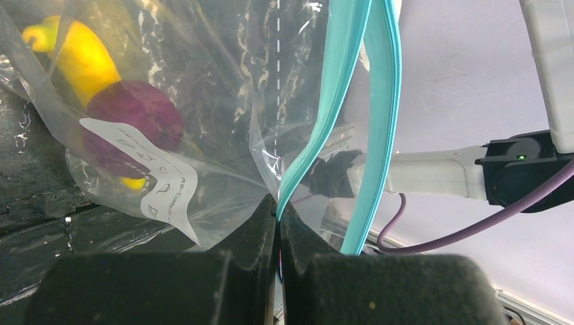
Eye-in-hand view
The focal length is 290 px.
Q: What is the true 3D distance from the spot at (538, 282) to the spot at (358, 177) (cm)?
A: ~53.5 centimeters
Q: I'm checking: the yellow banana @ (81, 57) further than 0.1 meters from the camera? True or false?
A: True
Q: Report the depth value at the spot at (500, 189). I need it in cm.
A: About 33.3 centimeters.
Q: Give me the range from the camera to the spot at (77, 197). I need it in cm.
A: Depth: 28.4 centimeters.
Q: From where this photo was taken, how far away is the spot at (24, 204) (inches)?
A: 9.8 inches, roughly.
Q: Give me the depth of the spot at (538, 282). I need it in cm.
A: I'd say 64.7 centimeters.
